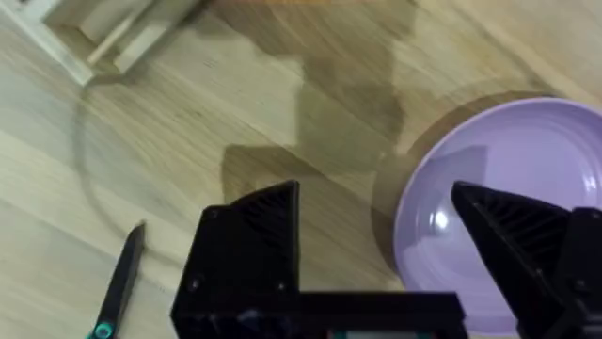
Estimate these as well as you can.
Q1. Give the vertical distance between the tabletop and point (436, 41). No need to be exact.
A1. It's 0.00 m up.

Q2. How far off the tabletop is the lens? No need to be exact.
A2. It's 0.24 m up.

